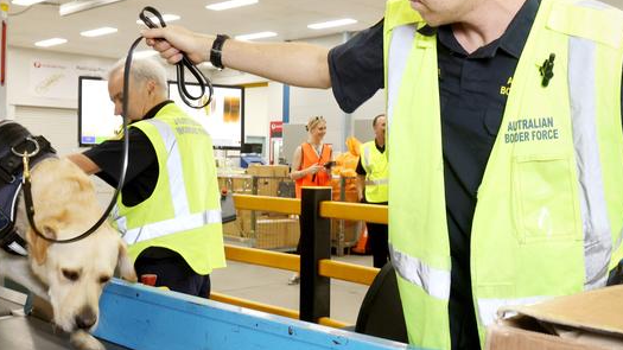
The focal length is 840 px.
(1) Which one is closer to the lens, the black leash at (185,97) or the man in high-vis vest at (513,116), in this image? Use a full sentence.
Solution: Of the black leash at (185,97) and the man in high-vis vest at (513,116), the lower depth value goes to the man in high-vis vest.
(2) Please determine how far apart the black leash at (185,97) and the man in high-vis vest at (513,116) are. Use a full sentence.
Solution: The vector from the black leash at (185,97) to the man in high-vis vest at (513,116) has a length of 0.8 metres.
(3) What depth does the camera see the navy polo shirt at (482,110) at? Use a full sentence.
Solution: From the look of it, the navy polo shirt at (482,110) is 1.3 metres from the camera.
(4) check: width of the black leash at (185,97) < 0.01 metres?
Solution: no
